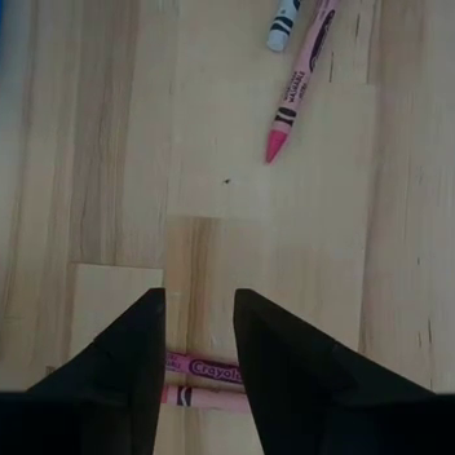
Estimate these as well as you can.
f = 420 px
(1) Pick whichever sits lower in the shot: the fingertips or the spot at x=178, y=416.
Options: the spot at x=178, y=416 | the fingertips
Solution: the spot at x=178, y=416
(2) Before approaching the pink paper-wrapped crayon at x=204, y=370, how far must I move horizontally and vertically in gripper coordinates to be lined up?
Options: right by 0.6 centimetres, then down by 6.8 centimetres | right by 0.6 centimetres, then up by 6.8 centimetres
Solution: right by 0.6 centimetres, then down by 6.8 centimetres
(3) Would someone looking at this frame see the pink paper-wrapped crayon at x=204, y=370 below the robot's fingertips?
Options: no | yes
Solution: yes
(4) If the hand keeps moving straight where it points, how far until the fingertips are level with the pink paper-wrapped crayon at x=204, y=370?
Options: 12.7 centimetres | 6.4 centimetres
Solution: 6.4 centimetres
